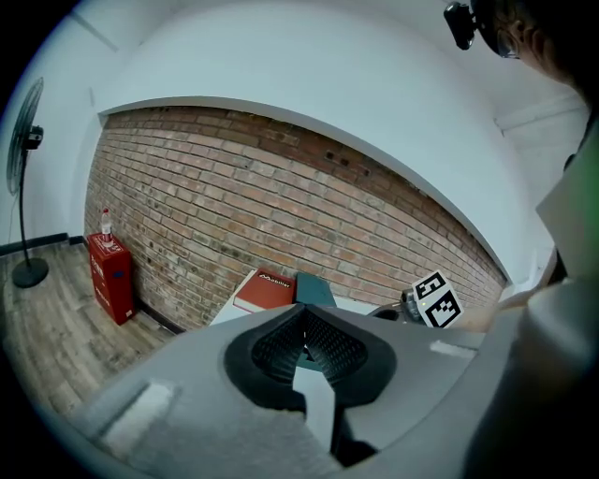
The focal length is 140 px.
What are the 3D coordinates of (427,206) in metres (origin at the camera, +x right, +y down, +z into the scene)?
(0.714, -0.177, 0.635)

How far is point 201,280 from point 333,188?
0.82 m

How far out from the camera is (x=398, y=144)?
45.2 centimetres

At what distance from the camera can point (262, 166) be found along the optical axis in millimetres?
584

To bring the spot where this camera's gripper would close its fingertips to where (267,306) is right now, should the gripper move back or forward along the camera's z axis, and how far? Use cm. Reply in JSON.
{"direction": "forward", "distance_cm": 27.3}

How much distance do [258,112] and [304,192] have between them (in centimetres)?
41.8

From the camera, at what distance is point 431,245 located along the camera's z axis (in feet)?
2.20

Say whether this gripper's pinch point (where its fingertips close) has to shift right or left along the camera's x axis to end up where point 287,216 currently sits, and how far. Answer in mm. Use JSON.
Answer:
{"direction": "left", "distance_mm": 67}

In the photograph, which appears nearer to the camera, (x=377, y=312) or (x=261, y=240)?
(x=377, y=312)

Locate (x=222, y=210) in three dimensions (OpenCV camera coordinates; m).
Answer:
(-0.368, -0.124, 0.604)

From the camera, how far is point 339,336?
65mm

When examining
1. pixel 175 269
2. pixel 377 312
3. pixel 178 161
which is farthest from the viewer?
pixel 175 269

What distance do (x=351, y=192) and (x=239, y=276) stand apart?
0.67 meters

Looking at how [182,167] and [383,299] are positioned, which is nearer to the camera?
[182,167]

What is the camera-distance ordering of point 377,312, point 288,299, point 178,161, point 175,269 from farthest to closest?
point 175,269, point 178,161, point 288,299, point 377,312

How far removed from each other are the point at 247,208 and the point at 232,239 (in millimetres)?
166

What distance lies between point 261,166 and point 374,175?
1.751 feet

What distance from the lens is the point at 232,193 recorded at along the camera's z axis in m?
0.59

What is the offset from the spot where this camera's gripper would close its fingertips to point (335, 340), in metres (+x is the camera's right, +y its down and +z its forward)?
(0.011, 0.004, -0.043)

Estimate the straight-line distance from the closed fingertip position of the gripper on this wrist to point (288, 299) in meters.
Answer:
0.38

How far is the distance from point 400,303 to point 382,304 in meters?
0.60

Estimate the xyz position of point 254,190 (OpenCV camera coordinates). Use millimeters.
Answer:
(-210, -211, 598)

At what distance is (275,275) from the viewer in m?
0.59

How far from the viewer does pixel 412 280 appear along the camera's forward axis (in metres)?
0.69

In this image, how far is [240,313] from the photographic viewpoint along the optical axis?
1.156 ft

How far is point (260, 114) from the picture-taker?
0.49m

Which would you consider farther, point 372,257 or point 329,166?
point 372,257
